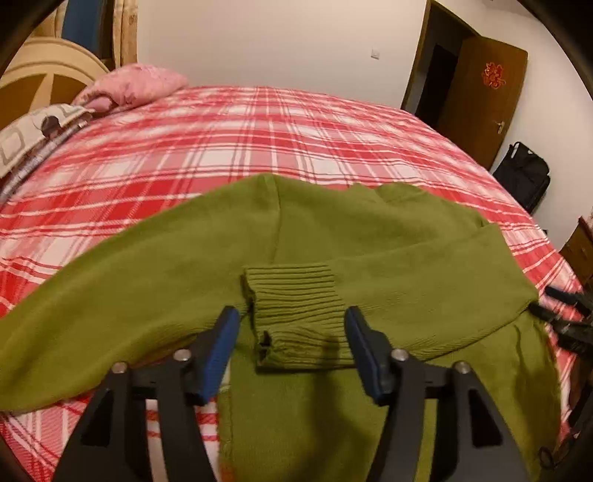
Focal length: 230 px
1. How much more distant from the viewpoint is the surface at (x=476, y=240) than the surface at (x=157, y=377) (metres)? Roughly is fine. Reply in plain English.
0.17 meters.
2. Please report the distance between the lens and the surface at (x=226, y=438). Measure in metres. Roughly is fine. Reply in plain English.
Roughly 0.08 meters.
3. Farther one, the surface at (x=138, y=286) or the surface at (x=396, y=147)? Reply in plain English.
My answer is the surface at (x=396, y=147).
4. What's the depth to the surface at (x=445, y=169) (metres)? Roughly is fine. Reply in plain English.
About 0.42 meters.
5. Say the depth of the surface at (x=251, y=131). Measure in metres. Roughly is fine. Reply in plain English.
About 0.37 meters from the camera.
